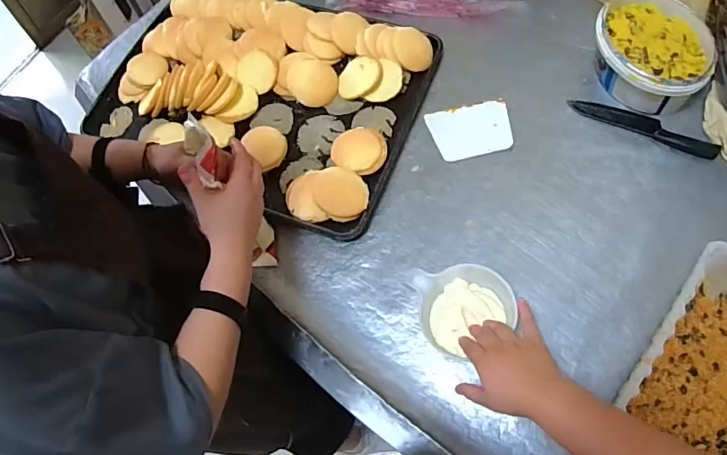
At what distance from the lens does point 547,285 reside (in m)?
0.680

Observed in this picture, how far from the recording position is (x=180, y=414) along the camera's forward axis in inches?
17.12

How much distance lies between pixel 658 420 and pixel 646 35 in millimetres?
576

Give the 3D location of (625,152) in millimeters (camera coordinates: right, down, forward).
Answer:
(407, -111, 734)

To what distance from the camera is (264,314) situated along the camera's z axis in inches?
29.00

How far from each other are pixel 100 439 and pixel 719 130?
918 millimetres

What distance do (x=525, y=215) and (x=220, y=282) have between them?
425 millimetres

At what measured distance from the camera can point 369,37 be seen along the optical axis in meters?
0.823

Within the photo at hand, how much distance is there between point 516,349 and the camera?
544mm

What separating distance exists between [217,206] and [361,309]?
25.3cm

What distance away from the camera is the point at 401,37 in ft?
2.685

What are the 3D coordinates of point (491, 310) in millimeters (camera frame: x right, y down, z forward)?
(159, 106, 640)

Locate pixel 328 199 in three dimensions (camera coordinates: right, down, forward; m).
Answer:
(-0.048, -0.039, 0.723)

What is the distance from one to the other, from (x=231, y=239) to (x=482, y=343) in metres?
0.300

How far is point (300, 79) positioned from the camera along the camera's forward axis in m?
0.819

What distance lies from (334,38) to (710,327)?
74.0 cm

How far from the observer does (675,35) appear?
0.684 meters

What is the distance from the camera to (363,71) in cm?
81.9
